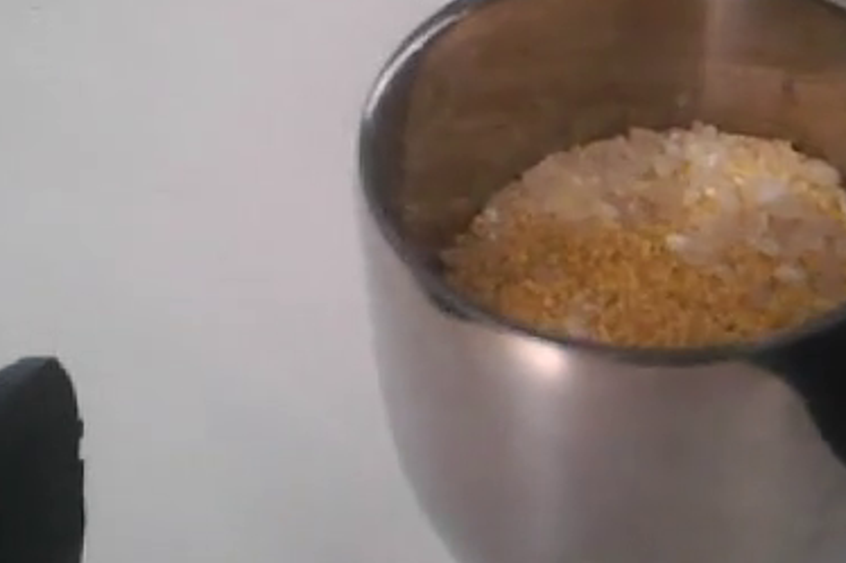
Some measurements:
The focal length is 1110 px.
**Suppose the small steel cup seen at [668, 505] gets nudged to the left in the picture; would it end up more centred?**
yes

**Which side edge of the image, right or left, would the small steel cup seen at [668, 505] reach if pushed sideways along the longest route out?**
left

